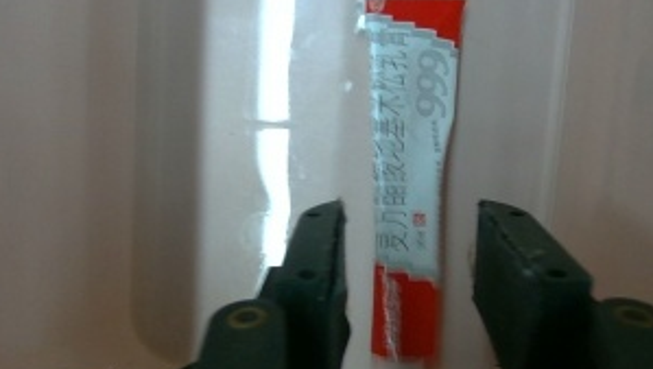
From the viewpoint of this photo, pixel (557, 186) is 0.152 m away.
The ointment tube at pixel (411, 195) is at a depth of 0.155 m.
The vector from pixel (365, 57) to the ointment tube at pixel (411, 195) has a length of 0.048 m.
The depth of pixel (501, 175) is 0.155 m.
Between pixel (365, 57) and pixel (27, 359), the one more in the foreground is pixel (27, 359).
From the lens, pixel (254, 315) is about 0.070 m away.
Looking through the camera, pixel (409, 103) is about 0.153 m away.
